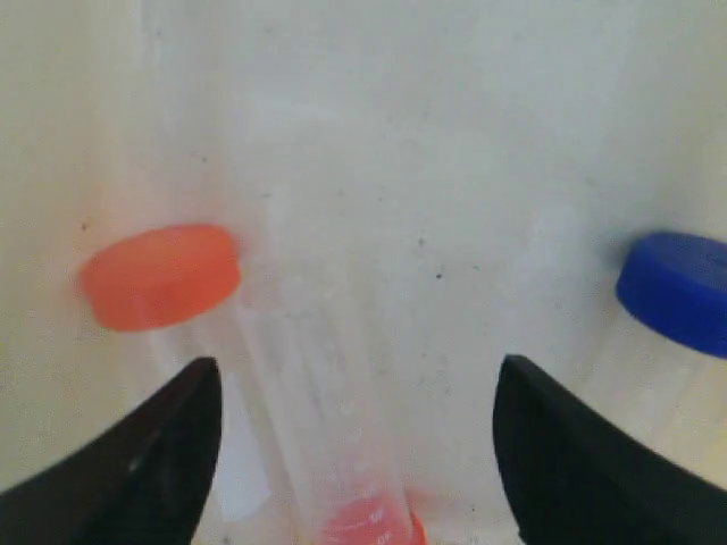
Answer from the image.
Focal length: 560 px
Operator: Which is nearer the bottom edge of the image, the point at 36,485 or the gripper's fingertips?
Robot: The point at 36,485
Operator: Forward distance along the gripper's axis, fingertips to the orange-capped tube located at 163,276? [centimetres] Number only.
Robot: 1.6
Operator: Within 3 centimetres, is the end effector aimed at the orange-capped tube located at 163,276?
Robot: No
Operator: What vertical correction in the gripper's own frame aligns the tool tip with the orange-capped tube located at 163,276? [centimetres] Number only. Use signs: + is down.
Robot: -2.2
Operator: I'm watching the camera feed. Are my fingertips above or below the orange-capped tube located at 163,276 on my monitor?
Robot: Below
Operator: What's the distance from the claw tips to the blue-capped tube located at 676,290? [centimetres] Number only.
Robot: 6.8
